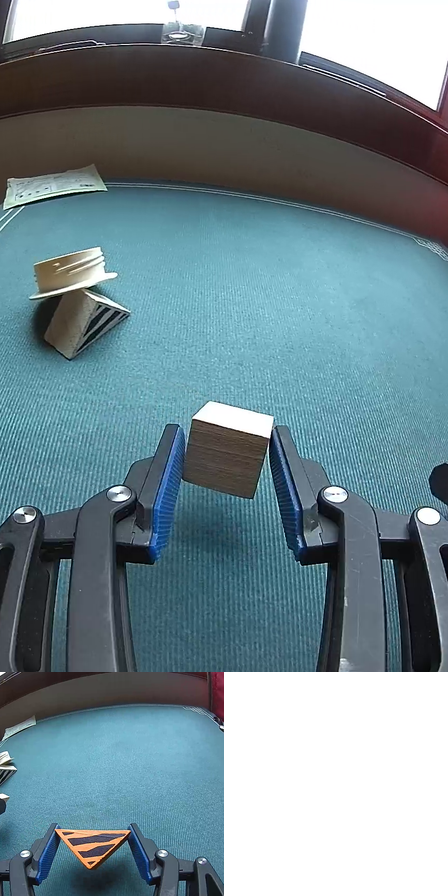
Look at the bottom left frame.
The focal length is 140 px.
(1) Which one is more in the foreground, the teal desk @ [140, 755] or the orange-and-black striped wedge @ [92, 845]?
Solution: The orange-and-black striped wedge is nearer.
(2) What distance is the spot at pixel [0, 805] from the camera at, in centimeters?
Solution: Roughly 12.7 cm from the viewpoint.
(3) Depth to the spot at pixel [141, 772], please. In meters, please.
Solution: It's roughly 0.203 m from the lens.
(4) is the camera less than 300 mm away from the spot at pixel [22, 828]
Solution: Yep.
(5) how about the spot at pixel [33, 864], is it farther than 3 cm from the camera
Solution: Yep.
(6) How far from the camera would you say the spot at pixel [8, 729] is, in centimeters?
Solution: The spot at pixel [8, 729] sits about 44.2 cm away.
